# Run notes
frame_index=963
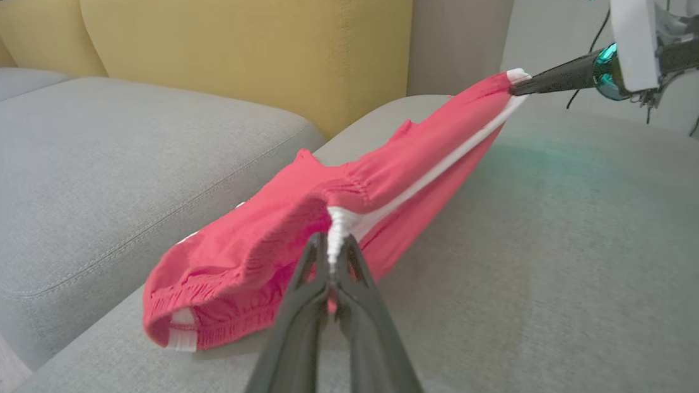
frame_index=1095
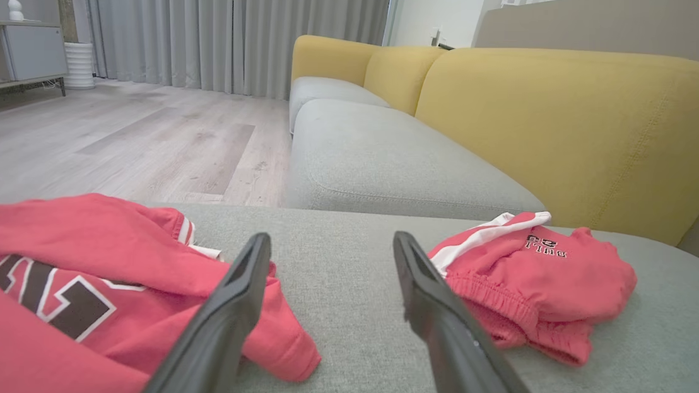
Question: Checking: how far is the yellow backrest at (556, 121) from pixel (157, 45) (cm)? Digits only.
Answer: 349.5

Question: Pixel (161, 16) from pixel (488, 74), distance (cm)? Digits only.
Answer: 317.0

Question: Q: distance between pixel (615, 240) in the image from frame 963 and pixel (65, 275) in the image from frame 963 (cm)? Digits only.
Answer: 53.3

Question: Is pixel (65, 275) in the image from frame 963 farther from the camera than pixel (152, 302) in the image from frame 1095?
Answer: Yes.

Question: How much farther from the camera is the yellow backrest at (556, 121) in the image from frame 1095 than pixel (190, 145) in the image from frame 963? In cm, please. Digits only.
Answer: 29.4

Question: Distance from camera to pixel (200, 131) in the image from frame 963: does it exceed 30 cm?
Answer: Yes.

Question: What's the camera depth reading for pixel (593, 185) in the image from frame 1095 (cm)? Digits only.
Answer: 67.0

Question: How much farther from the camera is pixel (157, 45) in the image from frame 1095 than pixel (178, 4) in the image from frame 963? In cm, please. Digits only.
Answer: 221.9

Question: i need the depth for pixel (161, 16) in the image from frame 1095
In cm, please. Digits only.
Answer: 288.1

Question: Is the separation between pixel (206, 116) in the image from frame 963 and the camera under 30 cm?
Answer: No.

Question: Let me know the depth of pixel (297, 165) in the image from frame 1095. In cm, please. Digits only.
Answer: 76.6

